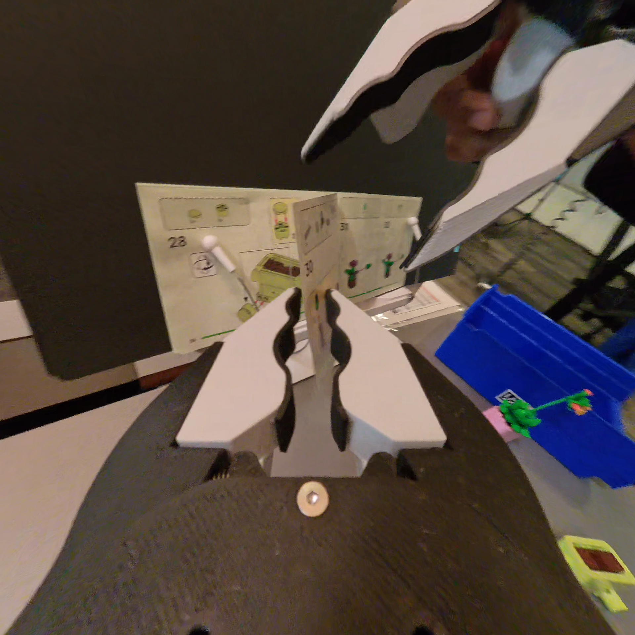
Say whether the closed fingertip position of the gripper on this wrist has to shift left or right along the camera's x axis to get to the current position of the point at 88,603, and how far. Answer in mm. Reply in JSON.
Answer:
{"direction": "left", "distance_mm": 33}

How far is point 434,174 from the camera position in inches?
11.75

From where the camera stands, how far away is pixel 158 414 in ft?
0.229

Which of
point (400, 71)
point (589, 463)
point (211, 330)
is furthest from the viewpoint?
point (589, 463)

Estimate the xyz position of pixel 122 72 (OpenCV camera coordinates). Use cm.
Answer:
(-8.9, -11.2, 12.2)

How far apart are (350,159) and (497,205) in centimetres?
15.0

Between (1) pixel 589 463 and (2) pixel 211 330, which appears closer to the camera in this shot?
(2) pixel 211 330

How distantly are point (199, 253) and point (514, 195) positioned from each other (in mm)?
165

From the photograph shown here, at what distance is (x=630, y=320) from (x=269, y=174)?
2.232m

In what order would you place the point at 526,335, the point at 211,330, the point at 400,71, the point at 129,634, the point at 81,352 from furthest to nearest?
the point at 526,335 → the point at 211,330 → the point at 81,352 → the point at 400,71 → the point at 129,634

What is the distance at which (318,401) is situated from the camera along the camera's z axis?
1.158ft

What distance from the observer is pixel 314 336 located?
149 millimetres

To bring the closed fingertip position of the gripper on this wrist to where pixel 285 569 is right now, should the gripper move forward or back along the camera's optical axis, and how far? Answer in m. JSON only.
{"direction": "back", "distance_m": 0.111}

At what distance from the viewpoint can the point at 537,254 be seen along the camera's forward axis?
152.33 inches

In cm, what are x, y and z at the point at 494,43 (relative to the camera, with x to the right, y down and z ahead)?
(8.9, -13.8, 13.4)

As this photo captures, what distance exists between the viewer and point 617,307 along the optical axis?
1558 millimetres

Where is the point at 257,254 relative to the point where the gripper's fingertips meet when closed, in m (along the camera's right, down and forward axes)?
(-0.044, -0.031, 0.041)

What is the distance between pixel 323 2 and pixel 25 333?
0.410m

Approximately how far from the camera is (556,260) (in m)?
3.962

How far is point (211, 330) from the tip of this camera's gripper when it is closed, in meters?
0.088

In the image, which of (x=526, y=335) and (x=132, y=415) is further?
(x=526, y=335)

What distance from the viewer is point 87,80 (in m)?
0.116

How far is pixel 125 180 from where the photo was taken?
135mm

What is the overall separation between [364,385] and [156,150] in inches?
6.19

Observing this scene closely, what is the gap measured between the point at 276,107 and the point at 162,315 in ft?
0.489

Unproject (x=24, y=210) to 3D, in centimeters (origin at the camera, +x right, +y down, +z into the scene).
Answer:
(-12.9, -4.7, 11.8)

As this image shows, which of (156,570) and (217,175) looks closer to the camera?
(156,570)
